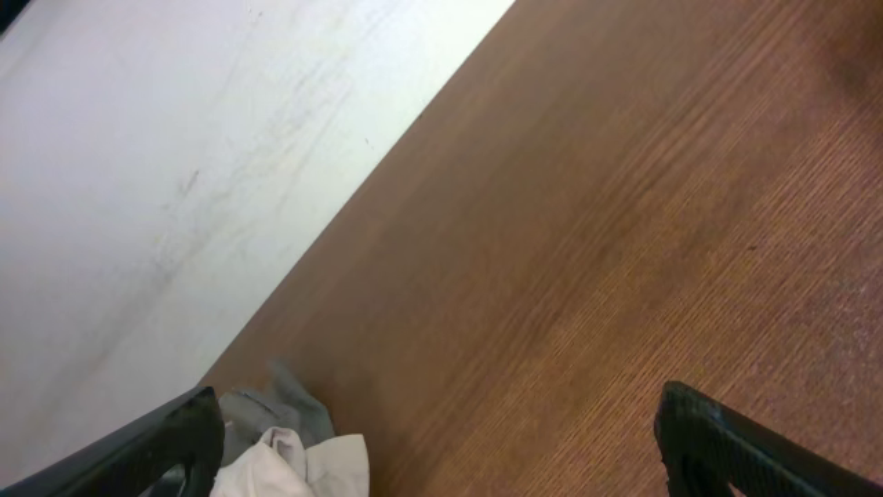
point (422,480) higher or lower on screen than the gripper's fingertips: lower
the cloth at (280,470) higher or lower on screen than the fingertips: lower
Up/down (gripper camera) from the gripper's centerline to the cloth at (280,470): down
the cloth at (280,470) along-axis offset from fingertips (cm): 11.3
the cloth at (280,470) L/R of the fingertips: left
